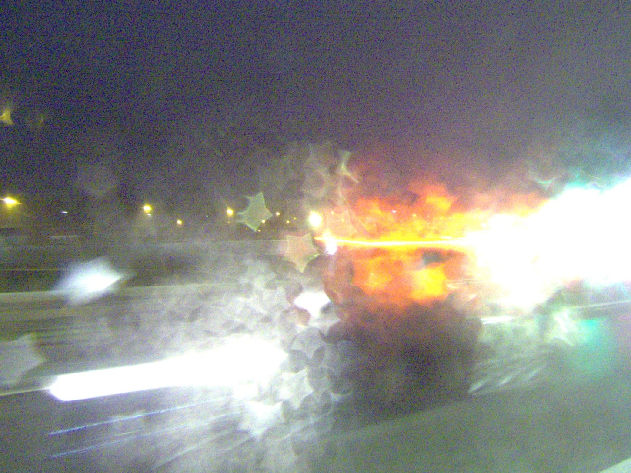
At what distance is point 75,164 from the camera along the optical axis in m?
11.3

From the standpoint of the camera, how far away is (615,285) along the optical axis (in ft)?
40.7

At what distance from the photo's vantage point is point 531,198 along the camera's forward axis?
18.0 meters

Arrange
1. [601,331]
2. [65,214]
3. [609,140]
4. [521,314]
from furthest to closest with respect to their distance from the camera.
[609,140], [65,214], [601,331], [521,314]

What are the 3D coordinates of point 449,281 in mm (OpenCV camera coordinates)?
(1347, 431, 4231)

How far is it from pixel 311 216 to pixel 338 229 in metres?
2.84

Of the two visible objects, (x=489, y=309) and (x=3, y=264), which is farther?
(x=3, y=264)

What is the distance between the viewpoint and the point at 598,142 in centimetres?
1417

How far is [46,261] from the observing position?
29.2 feet

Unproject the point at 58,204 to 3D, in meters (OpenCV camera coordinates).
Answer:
(-6.87, -0.81, 11.92)

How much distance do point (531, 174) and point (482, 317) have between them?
12.8m

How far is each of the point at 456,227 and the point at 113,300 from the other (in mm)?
42770

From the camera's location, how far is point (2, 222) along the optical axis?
8660 millimetres

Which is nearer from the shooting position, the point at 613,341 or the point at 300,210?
the point at 613,341

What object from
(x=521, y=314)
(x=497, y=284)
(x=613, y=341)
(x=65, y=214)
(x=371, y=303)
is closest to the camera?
(x=371, y=303)

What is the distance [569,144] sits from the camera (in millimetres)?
13730

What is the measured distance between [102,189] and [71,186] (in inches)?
46.0

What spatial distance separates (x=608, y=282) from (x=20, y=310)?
49.3 ft

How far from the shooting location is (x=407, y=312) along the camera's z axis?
3.43 metres

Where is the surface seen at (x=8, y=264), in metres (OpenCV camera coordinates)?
(-5.68, 0.50, 8.30)

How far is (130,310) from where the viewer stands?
5.32 meters

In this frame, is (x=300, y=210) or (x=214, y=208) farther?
(x=300, y=210)

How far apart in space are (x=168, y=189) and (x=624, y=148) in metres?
14.0
